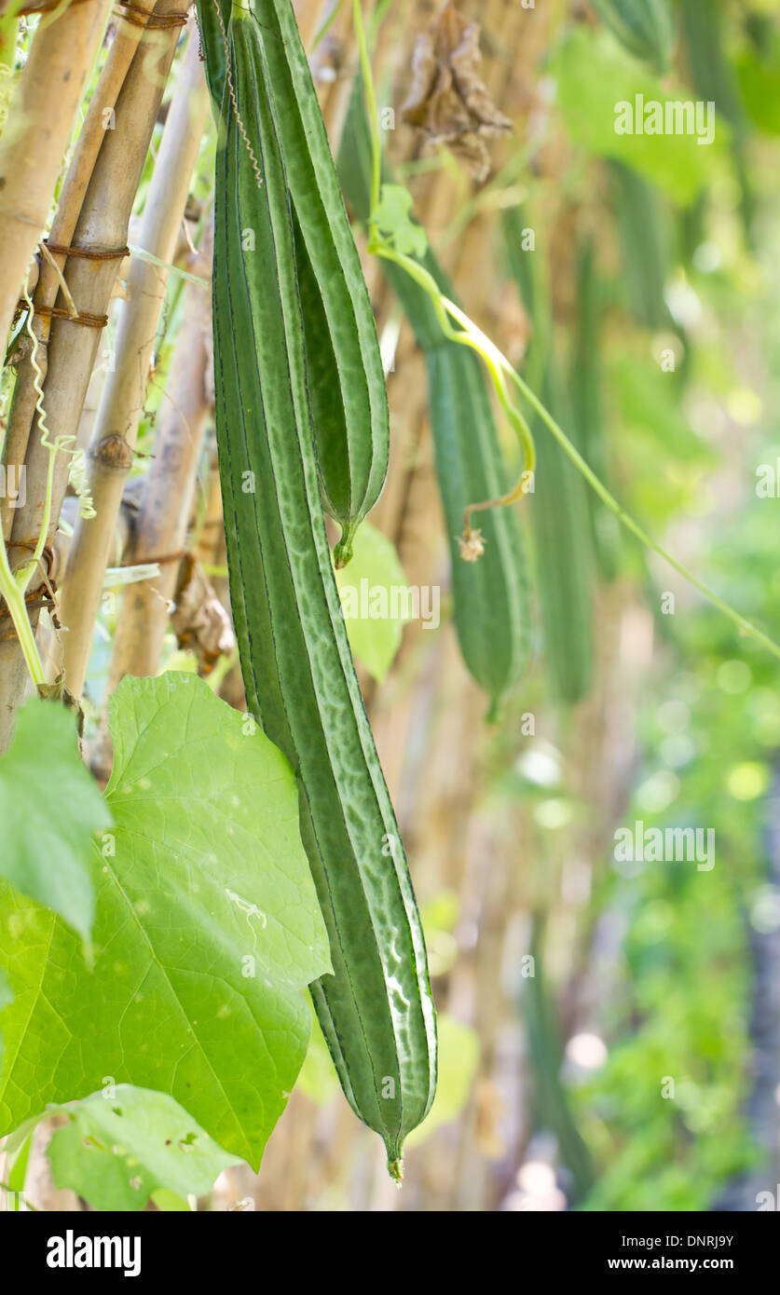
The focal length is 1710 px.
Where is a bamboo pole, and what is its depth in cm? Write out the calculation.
Pixel: (133, 361)
Endpoints: (72, 688), (196, 40)
Apparent size = √((196 - 72)² + (688 - 40)²) = 660 px
Real size ≈ 28.2 cm
Depth = focal length × real size / apparent size = 1710 × 28.2 / 660 = 73.1 cm
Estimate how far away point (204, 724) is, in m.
0.67
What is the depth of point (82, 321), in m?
0.66
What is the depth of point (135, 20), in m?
0.66
